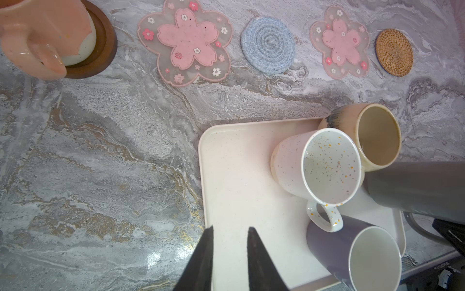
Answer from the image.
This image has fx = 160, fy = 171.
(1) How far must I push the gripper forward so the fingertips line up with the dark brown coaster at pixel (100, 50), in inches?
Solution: 8.1 in.
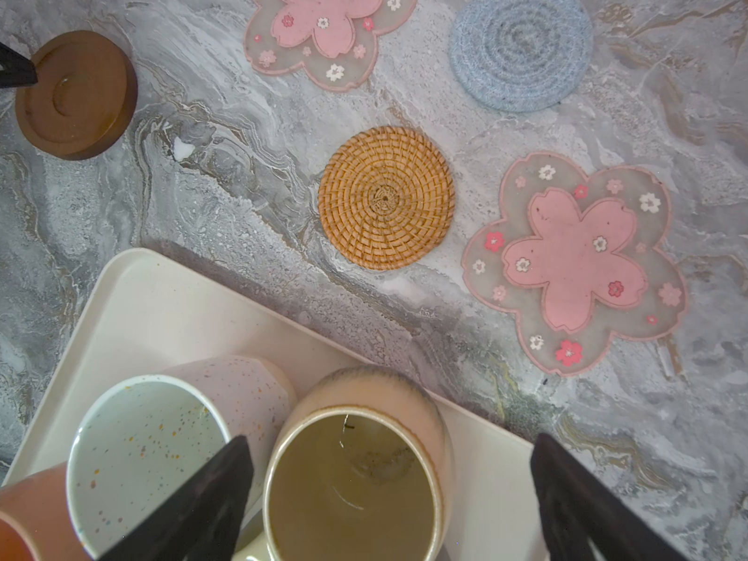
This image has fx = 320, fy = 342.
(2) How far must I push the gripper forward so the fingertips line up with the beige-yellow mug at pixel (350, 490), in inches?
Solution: 2.4 in.
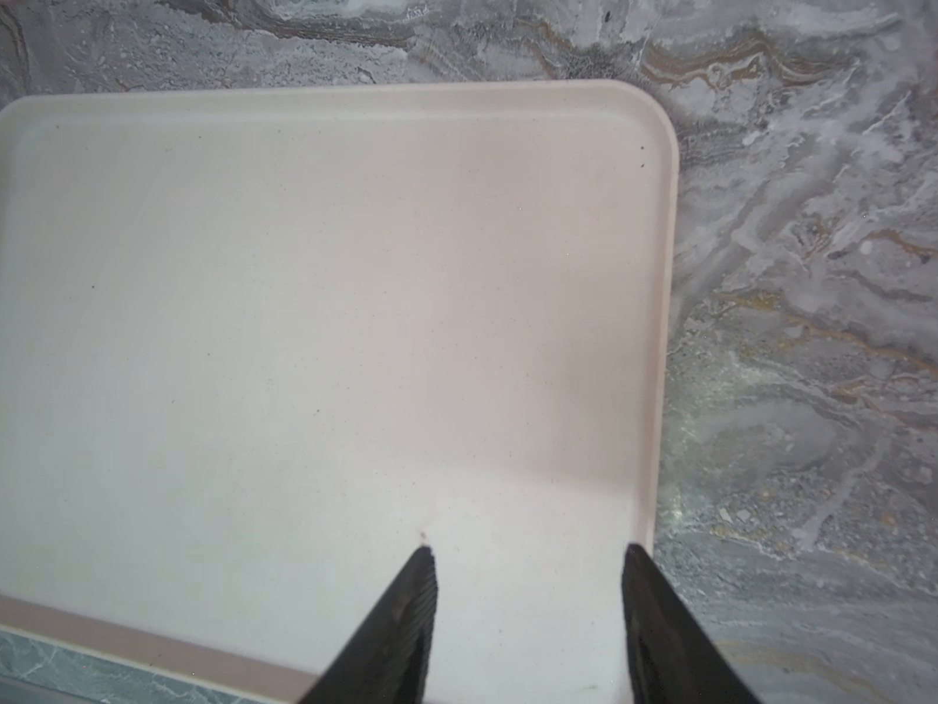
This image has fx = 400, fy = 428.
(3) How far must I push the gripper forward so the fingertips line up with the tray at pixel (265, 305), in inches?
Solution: 5.1 in.
